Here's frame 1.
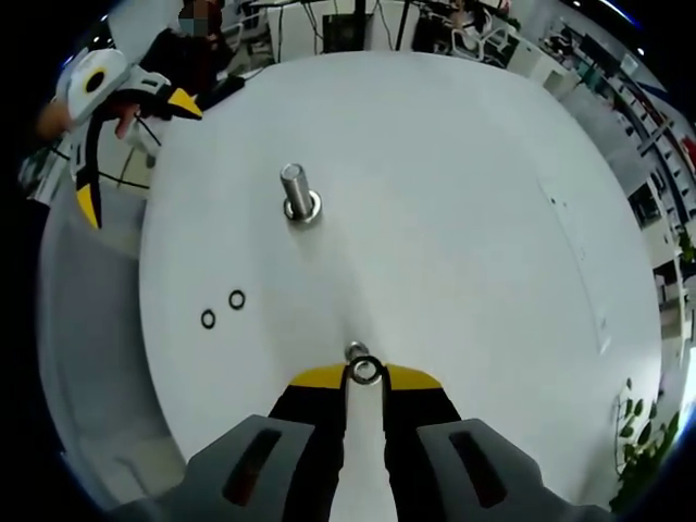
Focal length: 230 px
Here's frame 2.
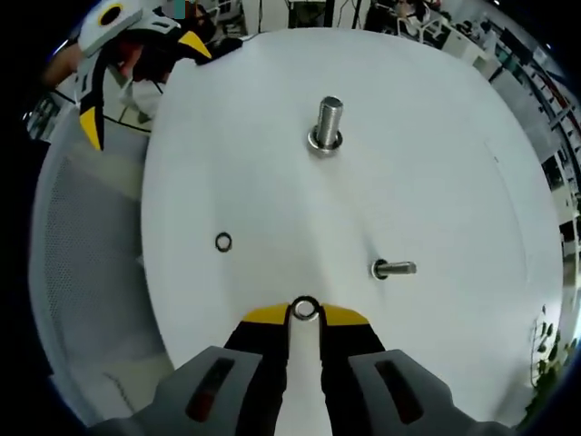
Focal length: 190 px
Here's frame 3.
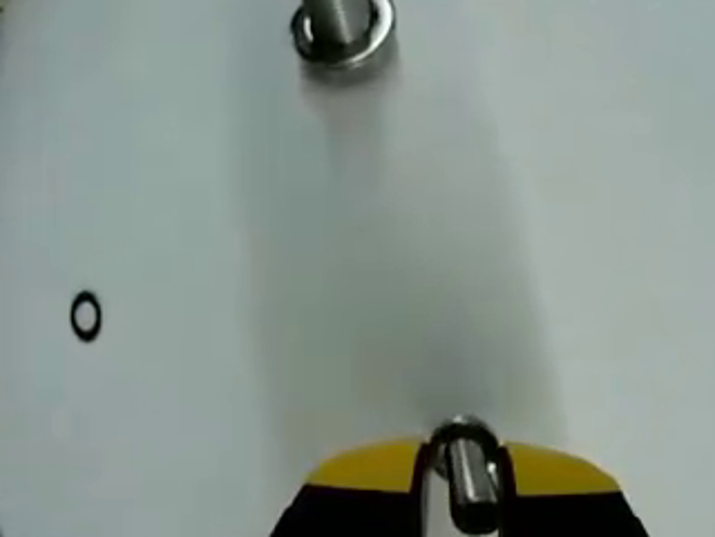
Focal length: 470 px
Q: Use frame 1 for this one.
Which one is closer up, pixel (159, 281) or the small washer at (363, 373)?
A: The nearer to the camera, of pixel (159, 281) and the small washer at (363, 373), is the small washer at (363, 373).
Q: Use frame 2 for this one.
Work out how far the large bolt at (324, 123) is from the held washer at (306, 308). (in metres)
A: Going straight from the large bolt at (324, 123) to the held washer at (306, 308) covers 0.147 m.
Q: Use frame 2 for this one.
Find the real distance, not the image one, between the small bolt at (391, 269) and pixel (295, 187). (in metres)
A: From the small bolt at (391, 269) to pixel (295, 187) it is 0.114 m.
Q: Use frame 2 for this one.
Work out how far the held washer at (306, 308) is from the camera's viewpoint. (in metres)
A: Relative to the camera, the held washer at (306, 308) sits at a depth of 0.122 m.
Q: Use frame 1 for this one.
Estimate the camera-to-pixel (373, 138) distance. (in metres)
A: The camera is separated from pixel (373, 138) by 0.254 m.
